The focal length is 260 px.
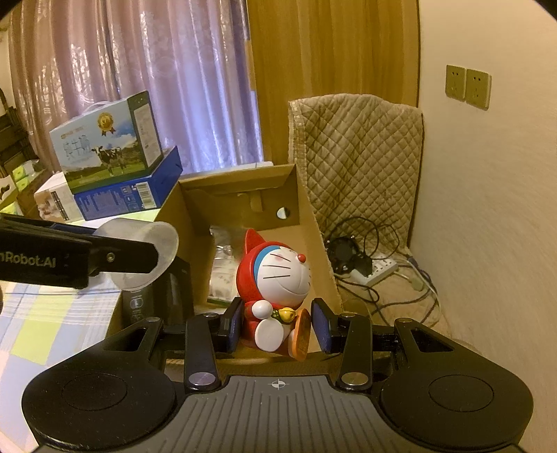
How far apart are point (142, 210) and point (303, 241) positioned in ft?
1.423

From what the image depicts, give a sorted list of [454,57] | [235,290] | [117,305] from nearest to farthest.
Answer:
[117,305] < [235,290] < [454,57]

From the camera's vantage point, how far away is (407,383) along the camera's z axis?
5.2 cm

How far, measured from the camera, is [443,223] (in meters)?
0.663

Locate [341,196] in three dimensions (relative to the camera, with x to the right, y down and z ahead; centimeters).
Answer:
(19.5, -13.5, 76.9)

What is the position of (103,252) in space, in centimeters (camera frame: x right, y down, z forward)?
(-8.5, 0.6, 10.9)

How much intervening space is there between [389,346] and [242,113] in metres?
1.535

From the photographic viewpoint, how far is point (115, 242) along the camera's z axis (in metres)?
0.118

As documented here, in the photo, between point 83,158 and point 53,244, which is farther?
point 83,158

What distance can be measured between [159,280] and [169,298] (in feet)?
0.070

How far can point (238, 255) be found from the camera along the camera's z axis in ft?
1.271

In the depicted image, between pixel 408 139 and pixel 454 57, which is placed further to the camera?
pixel 408 139

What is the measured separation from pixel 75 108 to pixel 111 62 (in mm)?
435

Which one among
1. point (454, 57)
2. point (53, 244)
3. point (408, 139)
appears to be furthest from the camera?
point (408, 139)

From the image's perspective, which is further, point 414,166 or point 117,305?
point 414,166

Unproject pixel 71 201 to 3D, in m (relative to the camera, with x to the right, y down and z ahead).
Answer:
(-0.602, -0.116, 0.587)

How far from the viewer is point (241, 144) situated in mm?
1504

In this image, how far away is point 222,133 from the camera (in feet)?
4.810

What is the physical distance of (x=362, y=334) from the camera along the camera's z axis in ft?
0.261

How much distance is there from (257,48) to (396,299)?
818mm

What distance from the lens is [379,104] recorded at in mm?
632

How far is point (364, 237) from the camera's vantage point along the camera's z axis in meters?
0.843

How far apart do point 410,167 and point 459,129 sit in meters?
0.232
